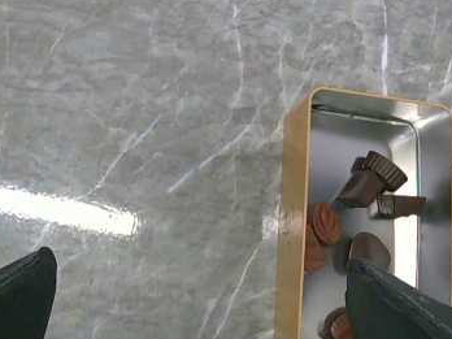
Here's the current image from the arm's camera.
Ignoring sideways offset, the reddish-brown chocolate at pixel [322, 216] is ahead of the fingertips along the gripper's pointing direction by 0.15 metres.
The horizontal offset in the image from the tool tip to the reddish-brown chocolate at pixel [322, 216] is 0.08 metres right.
